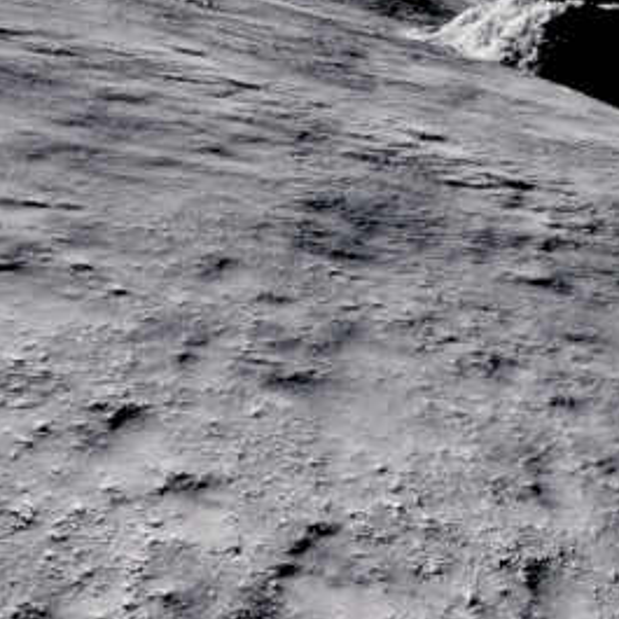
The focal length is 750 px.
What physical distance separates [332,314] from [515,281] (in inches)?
187

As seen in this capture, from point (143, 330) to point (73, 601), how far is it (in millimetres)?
3827

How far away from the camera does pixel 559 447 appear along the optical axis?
31.6 ft

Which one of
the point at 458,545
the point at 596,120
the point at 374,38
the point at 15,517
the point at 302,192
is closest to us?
the point at 15,517

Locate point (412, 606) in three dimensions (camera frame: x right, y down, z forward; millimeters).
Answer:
(805, 2422, 6677)

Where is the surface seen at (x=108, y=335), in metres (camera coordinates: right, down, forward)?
(-2.36, 0.28, 8.57)

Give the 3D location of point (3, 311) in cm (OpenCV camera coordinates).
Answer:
(-353, 2, 828)

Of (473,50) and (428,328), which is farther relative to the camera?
(473,50)

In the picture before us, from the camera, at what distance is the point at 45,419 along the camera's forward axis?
7047mm

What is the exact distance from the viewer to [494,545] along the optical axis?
7.69 metres

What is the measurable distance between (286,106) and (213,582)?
16011 millimetres

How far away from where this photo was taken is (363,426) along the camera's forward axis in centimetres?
867

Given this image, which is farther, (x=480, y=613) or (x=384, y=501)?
(x=384, y=501)

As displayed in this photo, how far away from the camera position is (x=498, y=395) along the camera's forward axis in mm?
10254

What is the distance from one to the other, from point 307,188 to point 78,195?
511cm

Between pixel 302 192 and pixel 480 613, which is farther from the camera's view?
pixel 302 192

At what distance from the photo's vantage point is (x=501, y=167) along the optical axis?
2100cm

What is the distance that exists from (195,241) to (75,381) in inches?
166

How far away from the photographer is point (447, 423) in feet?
30.4

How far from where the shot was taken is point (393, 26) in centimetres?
7634

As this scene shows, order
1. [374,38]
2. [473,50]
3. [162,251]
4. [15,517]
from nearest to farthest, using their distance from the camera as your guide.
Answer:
[15,517] → [162,251] → [374,38] → [473,50]

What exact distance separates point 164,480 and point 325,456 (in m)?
1.83

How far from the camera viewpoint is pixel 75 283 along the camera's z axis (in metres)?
9.28
